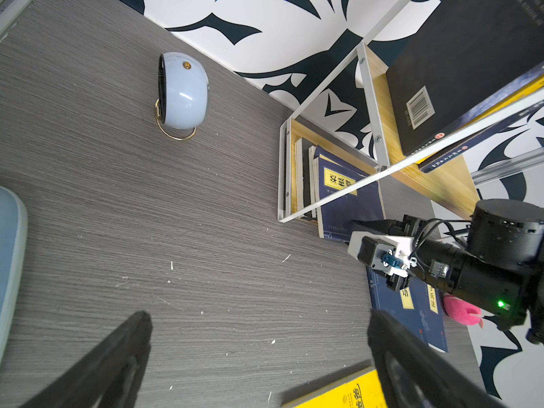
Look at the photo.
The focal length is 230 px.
If a tool must reach the yellow book at <355, 391> from the side facing the black book at <480, 50>, is that right or left, from the camera's view?
Right
Claim one: the black book at <480, 50> sits left of the yellow book at <355, 391>. Claim two: the black book at <480, 50> sits right of the yellow book at <355, 391>. Which claim is false, the second claim or the first claim?
The first claim
If depth is the z coordinate along the optical axis, pointing away from the lens, is the depth of the black book at <480, 50> higher than that of the yellow book at <355, 391>?
No
